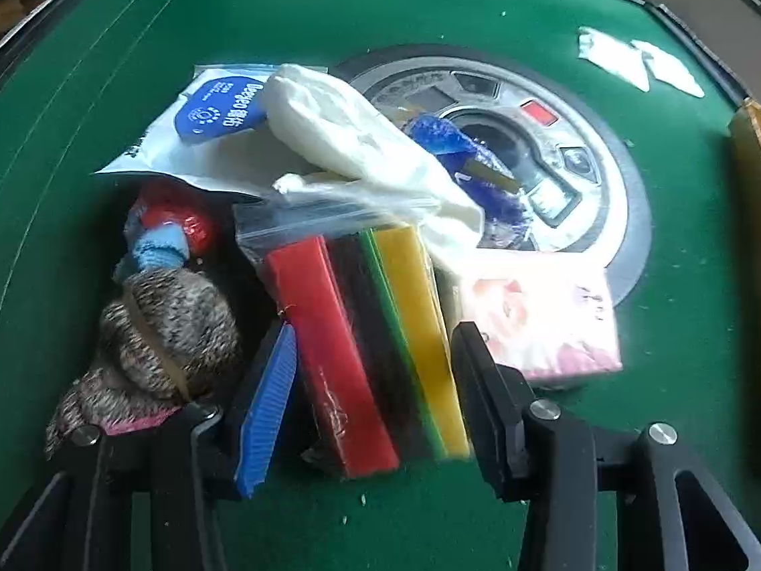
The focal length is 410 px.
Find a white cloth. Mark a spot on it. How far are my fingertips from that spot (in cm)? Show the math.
Where the fingertips would meet: at (371, 333), depth ≈ 13.1 cm
White cloth: at (319, 116), depth ≈ 14.0 cm
Ahead = object depth - fingertip depth = 14.0 - 13.1 = 0.9 cm
Right of the fingertips ≈ -1.8 cm
Down from the fingertips ≈ -7.3 cm
Total distance = √(ahead² + right² + down²) = √(0.9² + (-1.8)² + (-7.3)²) = 7.6 cm
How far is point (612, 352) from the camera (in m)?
0.14
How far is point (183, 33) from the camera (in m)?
0.29
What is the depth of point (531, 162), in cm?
23.4
